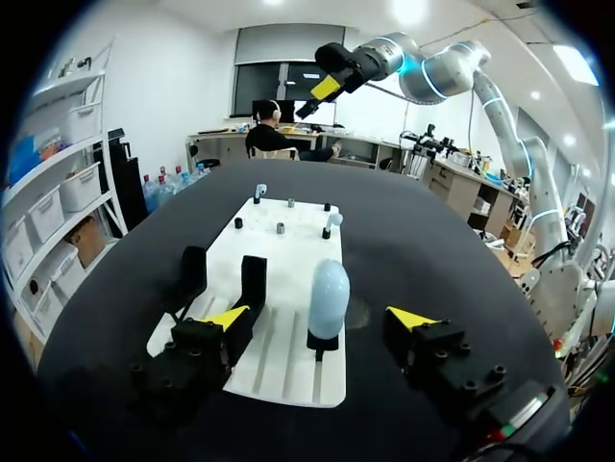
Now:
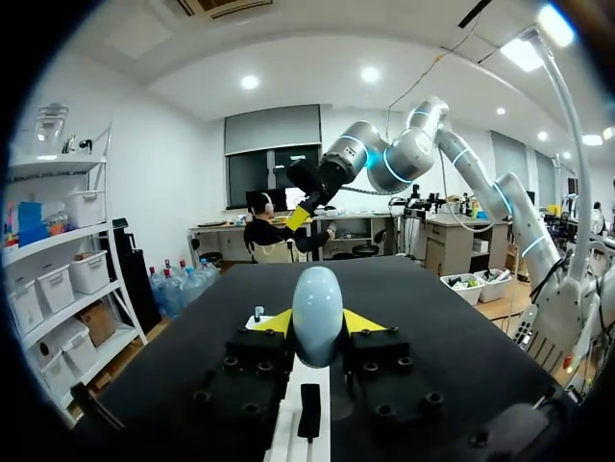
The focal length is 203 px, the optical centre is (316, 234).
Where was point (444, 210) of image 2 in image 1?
[454, 159]
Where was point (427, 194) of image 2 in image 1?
[441, 137]
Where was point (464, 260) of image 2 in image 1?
[464, 211]
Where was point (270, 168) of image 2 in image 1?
[281, 81]
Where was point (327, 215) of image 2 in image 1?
[334, 132]
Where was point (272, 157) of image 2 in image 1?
[285, 70]
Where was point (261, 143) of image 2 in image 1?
[276, 55]
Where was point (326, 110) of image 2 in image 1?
[351, 33]
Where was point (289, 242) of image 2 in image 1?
[292, 150]
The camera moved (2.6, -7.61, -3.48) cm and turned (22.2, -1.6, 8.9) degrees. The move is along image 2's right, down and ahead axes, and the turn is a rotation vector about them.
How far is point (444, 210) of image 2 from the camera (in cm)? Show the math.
Same point in image 1: (454, 159)
Lens distortion: too large to triangulate
Estimated depth ≈ 213.9 cm
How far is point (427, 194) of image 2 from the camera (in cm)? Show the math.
Same point in image 1: (441, 137)
Lens distortion: too large to triangulate
Estimated depth ≈ 277.3 cm
